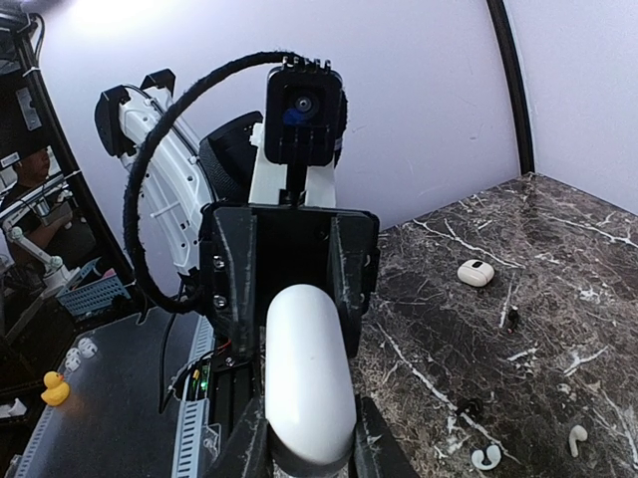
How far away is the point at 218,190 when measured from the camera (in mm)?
272

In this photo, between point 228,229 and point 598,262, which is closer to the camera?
point 228,229

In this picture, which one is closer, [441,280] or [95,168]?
[441,280]

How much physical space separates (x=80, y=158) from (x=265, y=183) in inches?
24.90

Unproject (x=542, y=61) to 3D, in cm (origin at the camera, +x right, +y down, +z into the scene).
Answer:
(50.6, -38.7, 55.1)

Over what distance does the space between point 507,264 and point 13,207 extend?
1089mm

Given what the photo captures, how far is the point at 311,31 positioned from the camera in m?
0.58

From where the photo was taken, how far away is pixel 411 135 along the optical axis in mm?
697

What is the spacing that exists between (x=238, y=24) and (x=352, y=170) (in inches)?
15.00

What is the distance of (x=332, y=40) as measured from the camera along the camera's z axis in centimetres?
59.6

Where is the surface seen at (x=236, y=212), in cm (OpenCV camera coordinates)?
(-3.6, -1.4, 16.8)

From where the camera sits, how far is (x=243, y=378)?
1.497 ft

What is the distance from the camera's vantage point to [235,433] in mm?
72

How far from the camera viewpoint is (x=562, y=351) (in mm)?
306

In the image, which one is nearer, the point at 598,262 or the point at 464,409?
the point at 464,409

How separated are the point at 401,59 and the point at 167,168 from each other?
1.779 feet

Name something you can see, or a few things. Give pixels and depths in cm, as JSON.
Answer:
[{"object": "case", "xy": [306, 372], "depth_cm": 8.2}]

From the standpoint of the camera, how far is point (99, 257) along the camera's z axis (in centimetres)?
83.4
